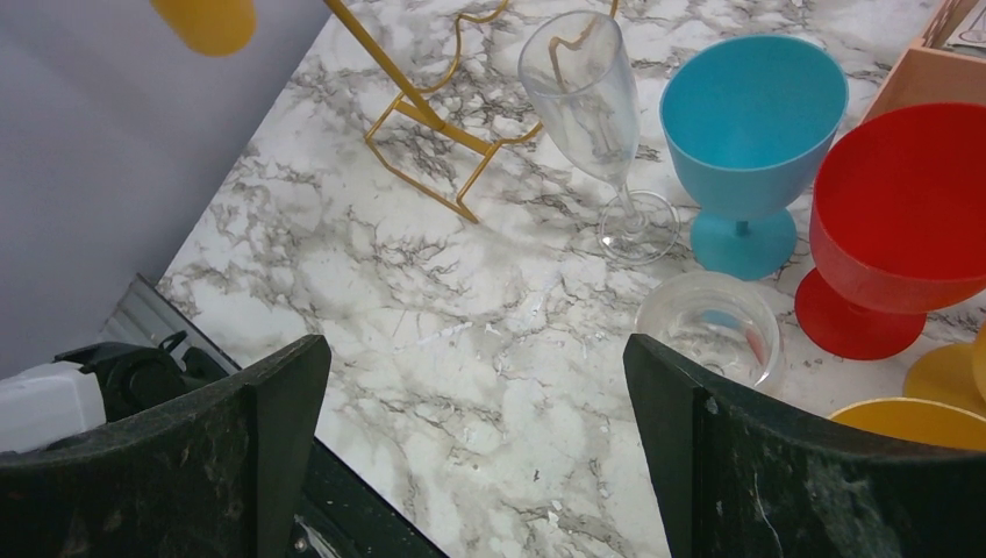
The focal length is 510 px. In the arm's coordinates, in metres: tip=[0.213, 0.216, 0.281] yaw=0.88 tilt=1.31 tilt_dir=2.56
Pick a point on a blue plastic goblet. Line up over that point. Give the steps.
Blue plastic goblet: pixel (755, 99)
Spot straight below the gripper: (633, 440)
Error right in the picture ~ 0.111 m
Error up in the picture ~ 0.167 m
Picture right, in the arm's axes = (cos(yaw), sin(yaw)) = (cos(0.88), sin(0.88)) = (0.637, 0.771)
Picture up, in the arm's axes = (-sin(yaw), cos(yaw)) = (-0.771, 0.637)
Move = error right * picture right + error up * picture up = 0.111 * (0.637, 0.771) + 0.167 * (-0.771, 0.637) = (-0.058, 0.192) m
New position = tip + move = (0.213, 0.216) + (-0.058, 0.192) = (0.155, 0.408) m
Length of the move = sqrt((-0.058)**2 + 0.192**2) = 0.201 m
Lined up before moving (within 0.02 m)? 0.201 >= 0.02, so no
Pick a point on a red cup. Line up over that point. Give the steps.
Red cup: pixel (898, 212)
Spot straight below the gripper: (633, 440)
Error right in the picture ~ 0.166 m
Error up in the picture ~ 0.093 m
Picture right, in the arm's axes = (cos(yaw), sin(yaw)) = (cos(0.88), sin(0.88)) = (0.637, 0.771)
Picture up, in the arm's axes = (-sin(yaw), cos(yaw)) = (-0.771, 0.637)
Move = error right * picture right + error up * picture up = 0.166 * (0.637, 0.771) + 0.093 * (-0.771, 0.637) = (0.034, 0.187) m
New position = tip + move = (0.213, 0.216) + (0.034, 0.187) = (0.247, 0.403) m
Length of the move = sqrt(0.034**2 + 0.187**2) = 0.190 m
Lined up before moving (within 0.02 m)? 0.190 >= 0.02, so no
